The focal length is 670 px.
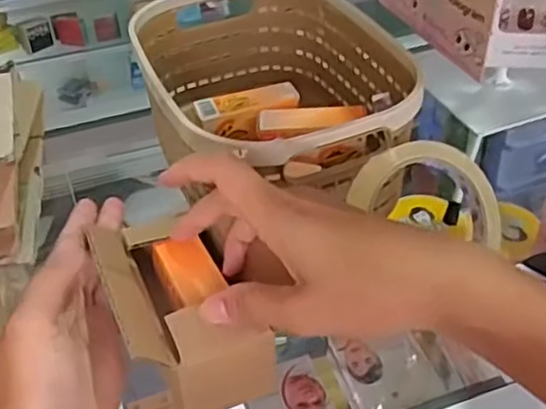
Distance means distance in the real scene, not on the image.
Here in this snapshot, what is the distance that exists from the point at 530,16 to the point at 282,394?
1.200 feet

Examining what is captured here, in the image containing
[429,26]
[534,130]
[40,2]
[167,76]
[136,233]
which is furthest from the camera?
[40,2]

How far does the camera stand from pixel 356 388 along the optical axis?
1.919 feet

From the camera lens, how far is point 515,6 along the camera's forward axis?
41.4cm

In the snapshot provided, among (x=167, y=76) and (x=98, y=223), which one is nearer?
(x=98, y=223)

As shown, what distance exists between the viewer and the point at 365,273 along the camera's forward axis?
0.276m

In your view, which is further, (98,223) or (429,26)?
(429,26)

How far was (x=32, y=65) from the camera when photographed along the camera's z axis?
1.842m

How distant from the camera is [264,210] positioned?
0.298 m

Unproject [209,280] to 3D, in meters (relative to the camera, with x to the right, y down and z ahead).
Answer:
(-0.033, 0.039, 0.344)

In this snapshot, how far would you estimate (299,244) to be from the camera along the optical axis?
28.8 cm

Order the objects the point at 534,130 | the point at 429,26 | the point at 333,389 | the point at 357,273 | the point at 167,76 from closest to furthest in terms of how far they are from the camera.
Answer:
the point at 357,273 < the point at 429,26 < the point at 167,76 < the point at 333,389 < the point at 534,130

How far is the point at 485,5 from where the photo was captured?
1.290 ft

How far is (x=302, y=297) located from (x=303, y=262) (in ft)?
0.050

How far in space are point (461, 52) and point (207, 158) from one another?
0.662 feet

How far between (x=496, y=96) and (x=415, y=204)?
0.183 metres

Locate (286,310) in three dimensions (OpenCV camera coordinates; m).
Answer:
(0.006, 0.046, 0.292)

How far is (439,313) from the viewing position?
26.7 centimetres

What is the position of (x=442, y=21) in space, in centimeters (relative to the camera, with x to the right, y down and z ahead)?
(11.2, -12.1, 43.9)

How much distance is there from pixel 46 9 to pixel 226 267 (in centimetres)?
164.3

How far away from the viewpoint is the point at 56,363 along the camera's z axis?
28.6 cm

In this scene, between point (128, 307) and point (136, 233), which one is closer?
point (128, 307)

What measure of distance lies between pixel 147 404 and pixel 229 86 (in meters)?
0.265
